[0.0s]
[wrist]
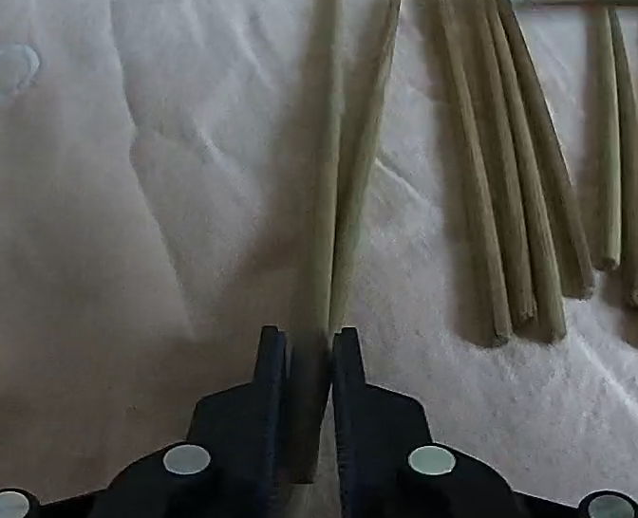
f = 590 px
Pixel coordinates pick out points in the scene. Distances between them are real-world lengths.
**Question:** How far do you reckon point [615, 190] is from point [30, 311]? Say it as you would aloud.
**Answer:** One hundred eighty millimetres.

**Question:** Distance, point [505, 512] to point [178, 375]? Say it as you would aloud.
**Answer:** Eighty-one millimetres.

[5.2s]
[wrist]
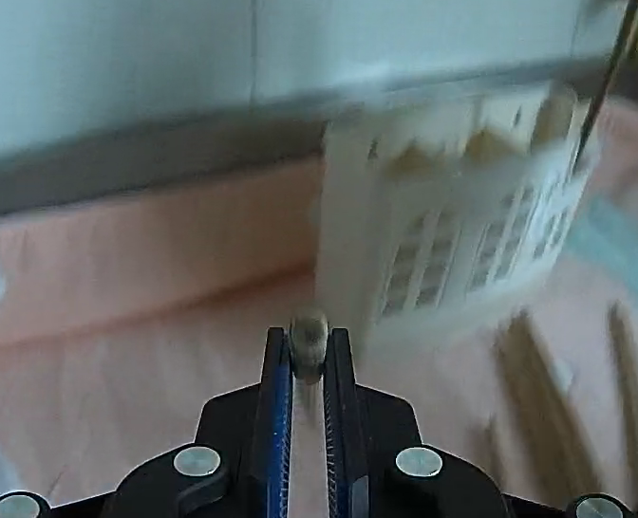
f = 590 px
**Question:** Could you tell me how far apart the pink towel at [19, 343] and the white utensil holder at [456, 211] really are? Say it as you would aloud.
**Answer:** Two hundred eighty-six millimetres.

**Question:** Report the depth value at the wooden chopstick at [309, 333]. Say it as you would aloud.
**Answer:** One hundred twenty-three millimetres.

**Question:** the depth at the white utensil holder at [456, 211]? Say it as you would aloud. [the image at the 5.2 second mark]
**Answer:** Three hundred three millimetres.

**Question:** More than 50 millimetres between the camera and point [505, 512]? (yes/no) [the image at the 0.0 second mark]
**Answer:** Yes.

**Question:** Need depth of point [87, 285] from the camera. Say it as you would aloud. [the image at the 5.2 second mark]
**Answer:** Three hundred fifty-six millimetres.

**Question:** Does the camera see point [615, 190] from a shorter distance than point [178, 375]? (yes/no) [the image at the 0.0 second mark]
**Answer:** No.

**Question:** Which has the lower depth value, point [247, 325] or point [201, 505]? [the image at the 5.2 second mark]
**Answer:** Point [201, 505].

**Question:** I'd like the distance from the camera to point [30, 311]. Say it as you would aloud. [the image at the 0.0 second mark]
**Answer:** One hundred twenty-nine millimetres.

